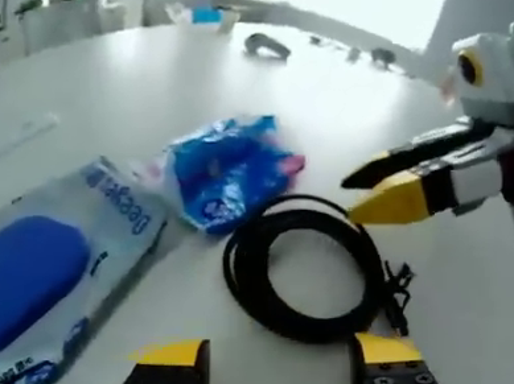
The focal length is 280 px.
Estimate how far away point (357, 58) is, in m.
0.987
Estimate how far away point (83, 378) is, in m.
0.105
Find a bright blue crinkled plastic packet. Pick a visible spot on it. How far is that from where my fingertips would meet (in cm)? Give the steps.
Where the fingertips would meet: pixel (265, 329), depth ≈ 12.4 cm
Bright blue crinkled plastic packet: pixel (231, 166), depth ≈ 23.1 cm
Forward = object depth − fingertip depth = 23.1 − 12.4 = 10.7 cm
Right of the fingertips ≈ -3.1 cm
Down from the fingertips ≈ -9.6 cm
Straight-line distance = √(forward² + right² + down²) = √(10.7² + (-3.1)² + (-9.6)²) = 14.7 cm
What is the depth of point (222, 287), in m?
0.167
